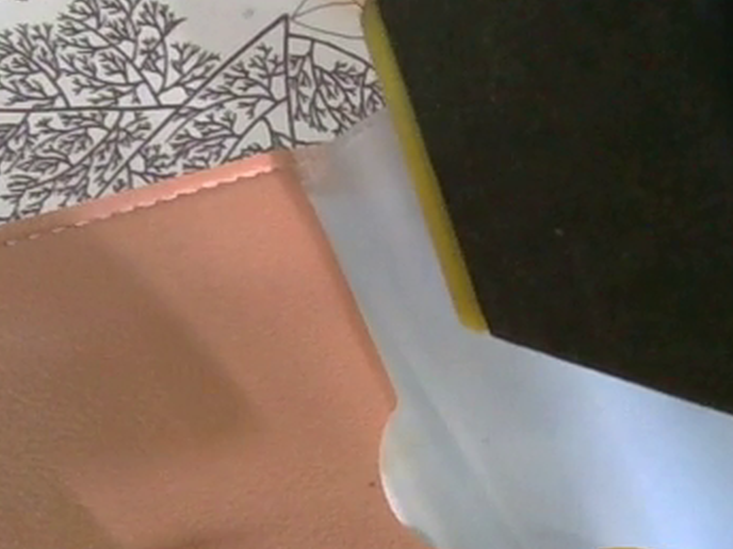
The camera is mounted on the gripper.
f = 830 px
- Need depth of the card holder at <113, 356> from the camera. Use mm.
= 104
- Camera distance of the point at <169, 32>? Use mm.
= 144
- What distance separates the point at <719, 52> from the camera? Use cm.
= 4.9
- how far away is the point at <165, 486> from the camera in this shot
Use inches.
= 4.0
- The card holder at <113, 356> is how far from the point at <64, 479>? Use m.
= 0.016
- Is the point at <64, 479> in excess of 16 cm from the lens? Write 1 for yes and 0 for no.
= 0
